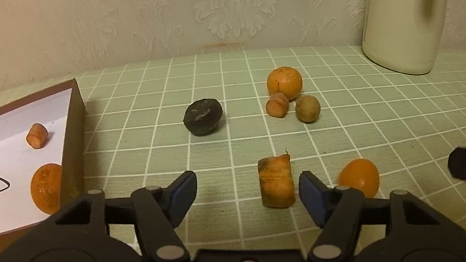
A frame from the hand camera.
I need the width of the dark wrinkled fruit near [203, 115].
Options: 3.8 cm | 2.3 cm
=> 3.8 cm
Distance of the orange near [359, 174] from the lens?
Options: 16.9 cm | 11.5 cm
=> 16.9 cm
